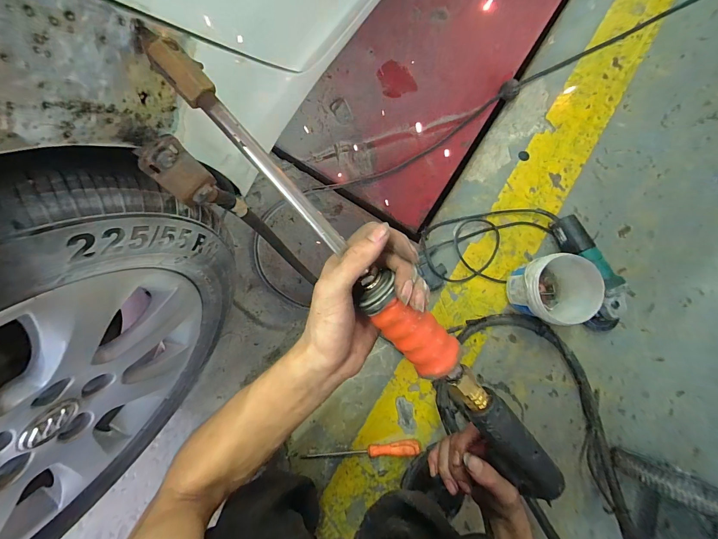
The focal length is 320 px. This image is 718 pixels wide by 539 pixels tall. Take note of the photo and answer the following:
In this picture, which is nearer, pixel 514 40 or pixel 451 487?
pixel 451 487

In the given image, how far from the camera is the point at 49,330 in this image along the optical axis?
1.037 feet

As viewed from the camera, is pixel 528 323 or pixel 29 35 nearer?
pixel 29 35

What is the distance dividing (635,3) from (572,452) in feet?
3.942

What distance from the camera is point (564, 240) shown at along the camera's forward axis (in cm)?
74.9

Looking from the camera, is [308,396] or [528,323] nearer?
[308,396]

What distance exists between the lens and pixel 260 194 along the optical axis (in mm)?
794

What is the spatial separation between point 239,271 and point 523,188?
0.729m

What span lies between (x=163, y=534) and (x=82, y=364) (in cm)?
22.9

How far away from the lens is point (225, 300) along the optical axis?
0.598 meters

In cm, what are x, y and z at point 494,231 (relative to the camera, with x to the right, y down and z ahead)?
(33.5, -9.3, 78.9)

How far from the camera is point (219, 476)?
0.320 meters

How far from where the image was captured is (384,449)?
2.301 feet

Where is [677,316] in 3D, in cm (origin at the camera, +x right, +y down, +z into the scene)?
(81.9, 12.0, 82.3)

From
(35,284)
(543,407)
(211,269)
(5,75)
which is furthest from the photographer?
(543,407)

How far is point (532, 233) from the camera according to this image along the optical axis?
79.6cm

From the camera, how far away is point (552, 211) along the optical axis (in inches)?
31.26

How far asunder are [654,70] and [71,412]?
4.685ft

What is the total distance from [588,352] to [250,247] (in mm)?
844

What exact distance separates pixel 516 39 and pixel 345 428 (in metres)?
1.088

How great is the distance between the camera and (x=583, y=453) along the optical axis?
2.469ft

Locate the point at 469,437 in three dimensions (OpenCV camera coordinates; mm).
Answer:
(130, 195, 374)

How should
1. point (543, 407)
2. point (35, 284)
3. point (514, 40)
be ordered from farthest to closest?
point (514, 40) → point (543, 407) → point (35, 284)
